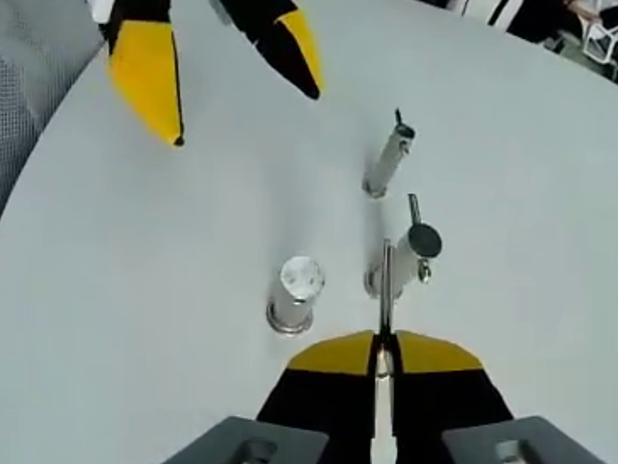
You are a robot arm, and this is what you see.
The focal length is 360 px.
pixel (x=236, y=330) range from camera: 198 millimeters
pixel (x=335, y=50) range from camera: 340 millimeters
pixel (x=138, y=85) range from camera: 96 millimeters
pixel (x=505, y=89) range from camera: 375 millimeters
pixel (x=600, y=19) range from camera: 1383 millimeters
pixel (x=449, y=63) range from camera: 374 millimeters
